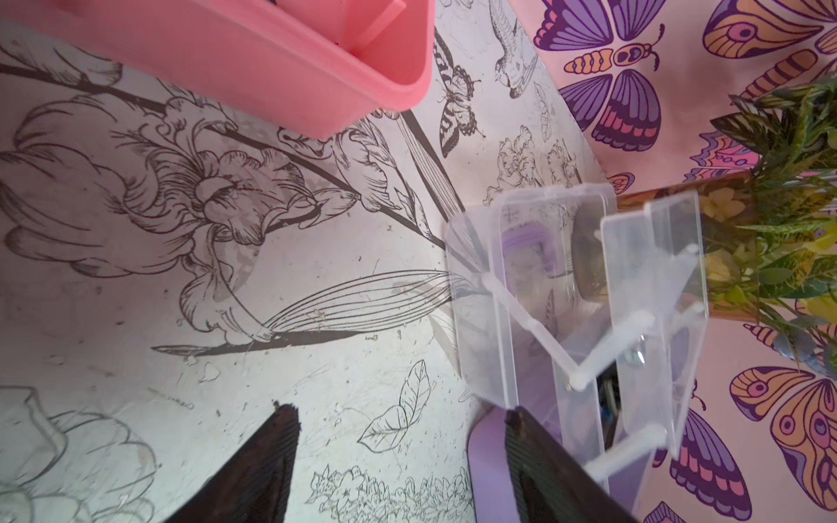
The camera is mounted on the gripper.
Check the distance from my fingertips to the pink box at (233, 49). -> The gap is 12.4 centimetres.
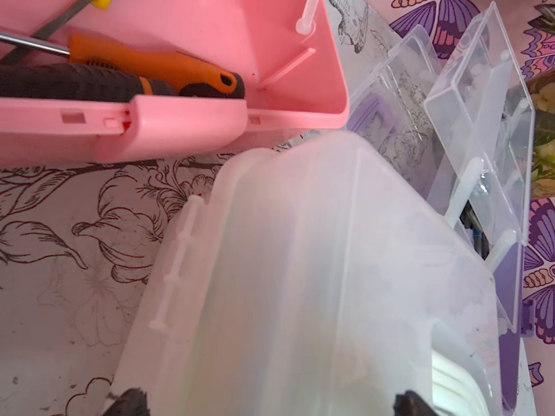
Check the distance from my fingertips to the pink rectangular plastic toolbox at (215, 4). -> The gap is 25.9 centimetres.
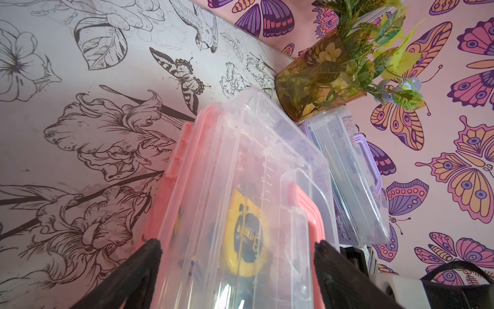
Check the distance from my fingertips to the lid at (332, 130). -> The gap is 31.3 centimetres.
